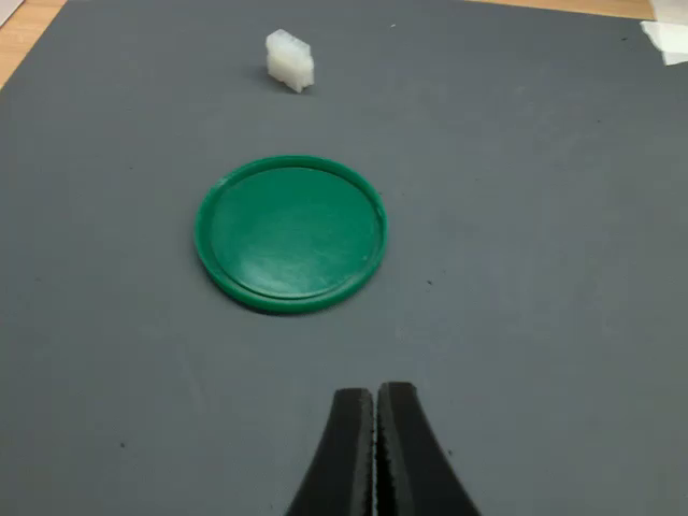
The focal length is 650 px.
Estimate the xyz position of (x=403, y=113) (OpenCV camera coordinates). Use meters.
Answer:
(0.032, -0.078, 0.353)

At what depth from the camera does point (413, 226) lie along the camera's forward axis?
307mm

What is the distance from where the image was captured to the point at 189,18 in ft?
1.335

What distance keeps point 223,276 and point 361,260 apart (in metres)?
0.061

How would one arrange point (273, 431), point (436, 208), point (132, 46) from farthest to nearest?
point (132, 46) → point (436, 208) → point (273, 431)

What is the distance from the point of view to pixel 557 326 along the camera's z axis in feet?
0.906

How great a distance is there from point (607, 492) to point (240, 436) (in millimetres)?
135

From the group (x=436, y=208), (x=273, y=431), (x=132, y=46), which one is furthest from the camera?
(x=132, y=46)

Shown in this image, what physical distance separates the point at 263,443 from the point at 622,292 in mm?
166

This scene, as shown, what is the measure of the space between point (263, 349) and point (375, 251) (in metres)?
0.068

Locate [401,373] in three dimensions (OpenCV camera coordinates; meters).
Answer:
(0.023, 0.047, 0.263)

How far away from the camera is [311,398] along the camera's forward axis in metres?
0.256

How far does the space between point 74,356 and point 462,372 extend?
0.158 m

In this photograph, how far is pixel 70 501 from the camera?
23.4 centimetres

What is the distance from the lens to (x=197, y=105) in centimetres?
35.8

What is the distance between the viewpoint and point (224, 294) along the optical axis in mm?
286

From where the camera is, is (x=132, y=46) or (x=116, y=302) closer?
(x=116, y=302)

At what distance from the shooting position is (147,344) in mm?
271

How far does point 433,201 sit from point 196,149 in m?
0.125

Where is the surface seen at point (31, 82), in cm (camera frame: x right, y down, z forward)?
(-17.6, -9.9, 37.2)

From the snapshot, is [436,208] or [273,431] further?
[436,208]

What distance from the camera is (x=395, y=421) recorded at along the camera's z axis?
15.0 centimetres
